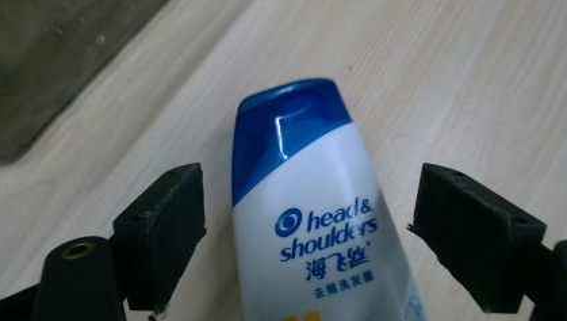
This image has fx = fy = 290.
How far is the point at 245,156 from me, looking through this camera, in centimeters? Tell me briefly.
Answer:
The distance from the camera to the point at 245,156 is 10 centimeters.
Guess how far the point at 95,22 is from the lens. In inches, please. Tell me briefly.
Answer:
The point at 95,22 is at a depth of 5 inches.
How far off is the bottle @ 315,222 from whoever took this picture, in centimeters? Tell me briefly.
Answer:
The z-distance from the camera to the bottle @ 315,222 is 9 centimeters.
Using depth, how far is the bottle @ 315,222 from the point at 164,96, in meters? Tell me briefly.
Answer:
The segment joining the bottle @ 315,222 and the point at 164,96 has a length of 0.09 meters.
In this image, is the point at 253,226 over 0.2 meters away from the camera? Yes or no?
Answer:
No
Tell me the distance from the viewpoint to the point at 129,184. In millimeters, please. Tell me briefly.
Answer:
In this image, the depth of the point at 129,184 is roughly 126 millimeters.
